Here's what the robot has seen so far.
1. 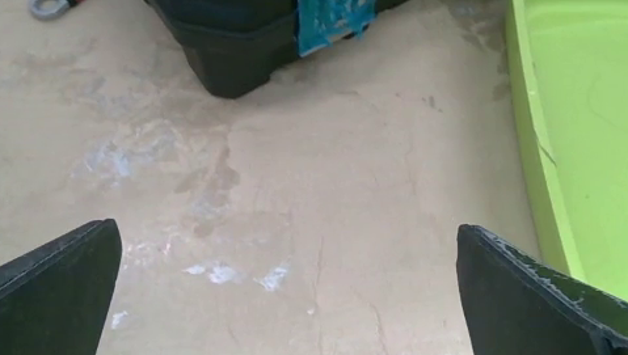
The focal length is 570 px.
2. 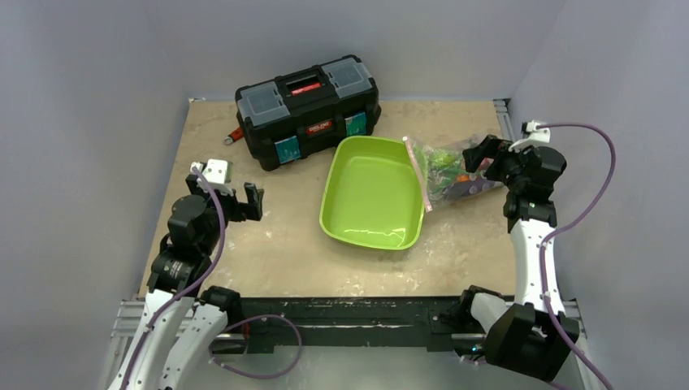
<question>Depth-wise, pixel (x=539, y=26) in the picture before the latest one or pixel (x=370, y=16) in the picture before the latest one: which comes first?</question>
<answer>pixel (x=370, y=16) in the picture before the latest one</answer>
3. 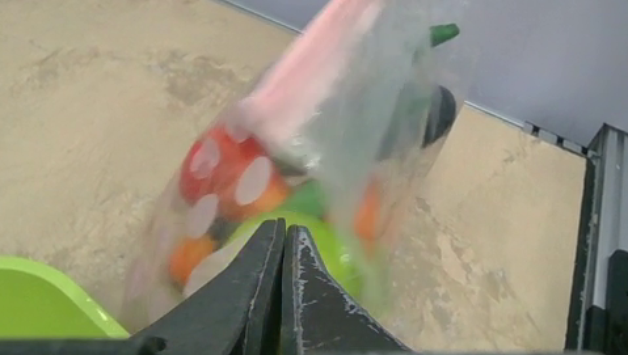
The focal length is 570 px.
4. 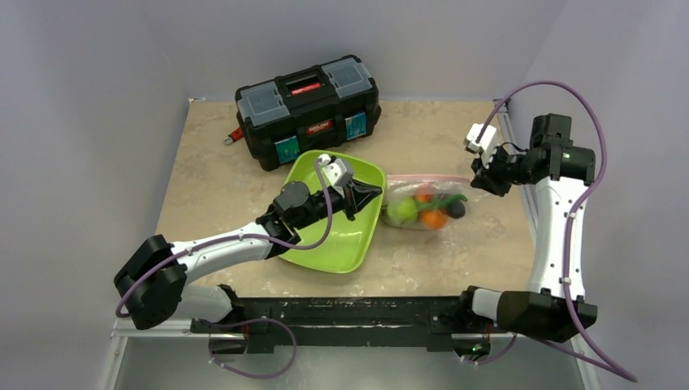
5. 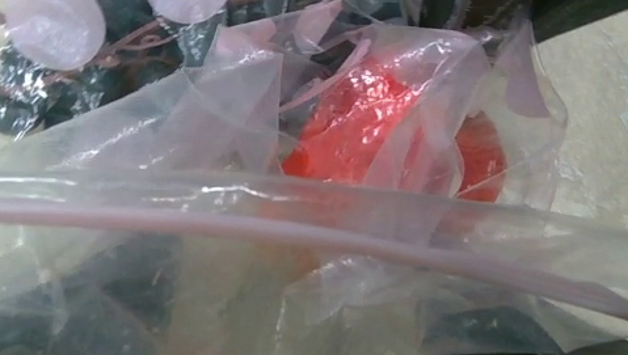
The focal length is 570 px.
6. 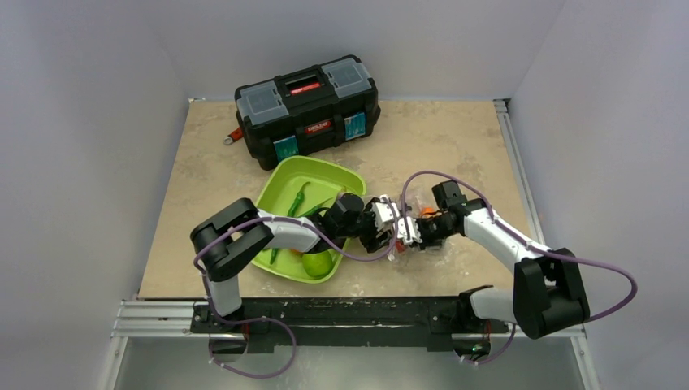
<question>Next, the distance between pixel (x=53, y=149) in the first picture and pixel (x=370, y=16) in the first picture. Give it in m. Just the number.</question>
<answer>0.261</answer>
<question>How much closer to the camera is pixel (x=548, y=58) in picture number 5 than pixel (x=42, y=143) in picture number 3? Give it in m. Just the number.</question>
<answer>0.286</answer>
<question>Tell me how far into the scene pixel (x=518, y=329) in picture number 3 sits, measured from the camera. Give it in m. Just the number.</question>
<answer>0.453</answer>
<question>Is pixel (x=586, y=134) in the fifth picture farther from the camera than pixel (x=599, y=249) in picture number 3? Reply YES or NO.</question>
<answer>NO</answer>
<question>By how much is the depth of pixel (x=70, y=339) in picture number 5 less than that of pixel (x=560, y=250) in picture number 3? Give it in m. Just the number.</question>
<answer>0.428</answer>
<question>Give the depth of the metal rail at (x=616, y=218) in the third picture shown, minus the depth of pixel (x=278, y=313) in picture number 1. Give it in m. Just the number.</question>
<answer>0.167</answer>
